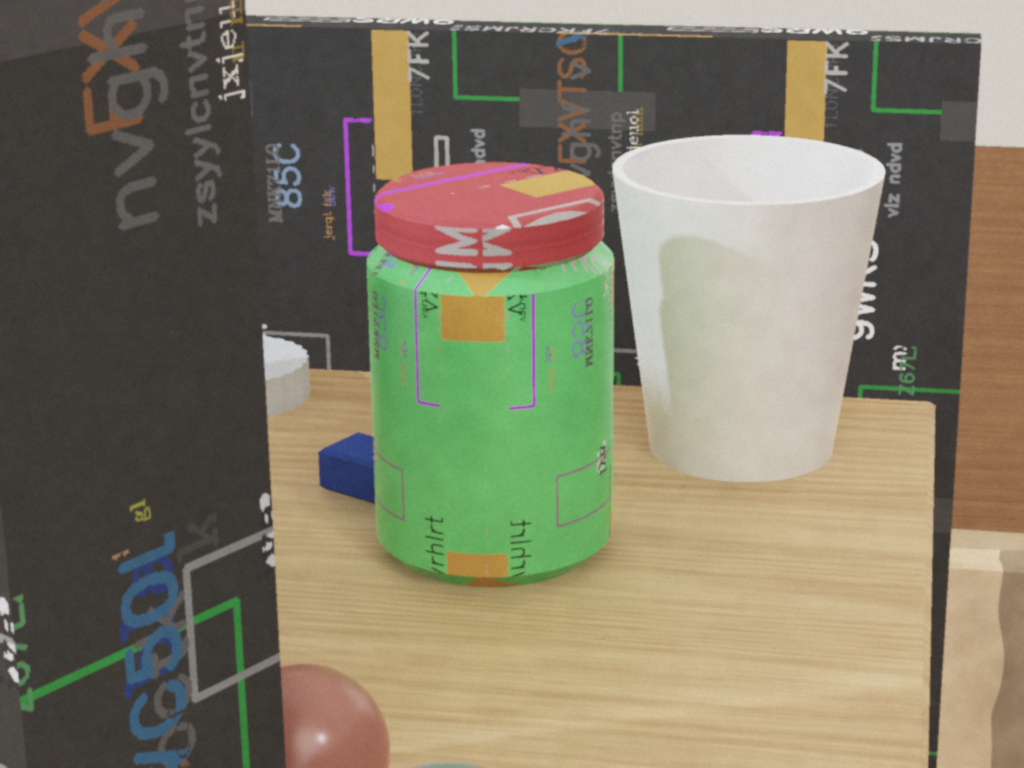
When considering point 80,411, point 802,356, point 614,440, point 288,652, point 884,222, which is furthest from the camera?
point 884,222

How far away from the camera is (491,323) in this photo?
1.971ft

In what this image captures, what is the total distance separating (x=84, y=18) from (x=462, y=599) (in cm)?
27.2

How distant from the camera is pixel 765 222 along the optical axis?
66.2 cm

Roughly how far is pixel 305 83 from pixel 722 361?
248mm

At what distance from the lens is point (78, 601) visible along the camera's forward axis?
42.3 cm

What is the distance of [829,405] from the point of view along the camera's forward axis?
0.705m

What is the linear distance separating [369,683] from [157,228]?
0.197 meters

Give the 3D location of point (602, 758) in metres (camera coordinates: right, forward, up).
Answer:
(0.022, 0.543, -0.091)

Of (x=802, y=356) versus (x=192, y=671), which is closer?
(x=192, y=671)

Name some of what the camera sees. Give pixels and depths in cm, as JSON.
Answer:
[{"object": "jar", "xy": [491, 372], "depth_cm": 60.6}]

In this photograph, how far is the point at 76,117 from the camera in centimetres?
39.7

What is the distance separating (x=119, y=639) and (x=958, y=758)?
1530 millimetres

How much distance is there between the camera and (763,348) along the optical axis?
0.682m

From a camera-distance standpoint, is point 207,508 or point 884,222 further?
point 884,222

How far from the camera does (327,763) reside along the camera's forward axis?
0.489m

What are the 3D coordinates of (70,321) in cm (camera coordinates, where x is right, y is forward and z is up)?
(-8.1, 40.6, 1.1)

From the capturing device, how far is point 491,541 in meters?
0.623
